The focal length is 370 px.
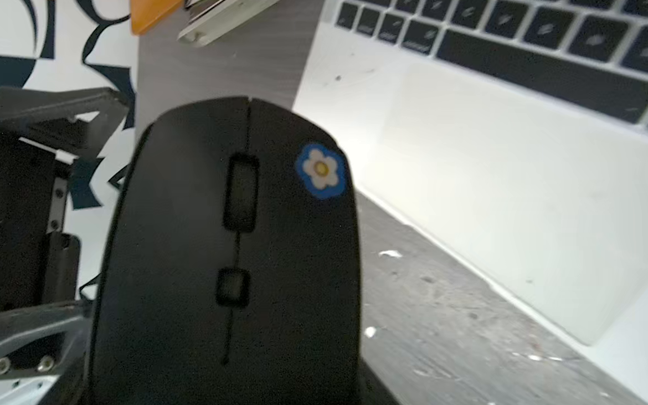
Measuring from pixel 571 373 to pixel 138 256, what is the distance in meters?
0.227

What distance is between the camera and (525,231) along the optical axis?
22.9cm

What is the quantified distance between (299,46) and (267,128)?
259 mm

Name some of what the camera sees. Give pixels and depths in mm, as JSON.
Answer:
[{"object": "mouse", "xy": [223, 285], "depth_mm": 75}]

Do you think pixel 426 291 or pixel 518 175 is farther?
pixel 426 291

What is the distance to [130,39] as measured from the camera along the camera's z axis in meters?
0.595

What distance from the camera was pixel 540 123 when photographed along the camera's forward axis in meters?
0.218

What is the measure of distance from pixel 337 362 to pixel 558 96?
7.30 inches

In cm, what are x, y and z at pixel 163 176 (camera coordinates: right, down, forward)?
(-3.5, -0.5, 7.6)

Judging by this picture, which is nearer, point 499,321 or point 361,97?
point 499,321

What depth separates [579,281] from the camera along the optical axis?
0.218m

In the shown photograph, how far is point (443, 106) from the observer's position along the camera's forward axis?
0.808ft

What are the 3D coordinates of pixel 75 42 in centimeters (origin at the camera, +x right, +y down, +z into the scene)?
(-41.9, -25.2, 53.0)

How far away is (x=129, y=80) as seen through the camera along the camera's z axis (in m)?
0.617

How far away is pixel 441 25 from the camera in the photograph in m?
0.241

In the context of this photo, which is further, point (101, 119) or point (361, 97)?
point (361, 97)

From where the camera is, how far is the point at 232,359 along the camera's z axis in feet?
0.242
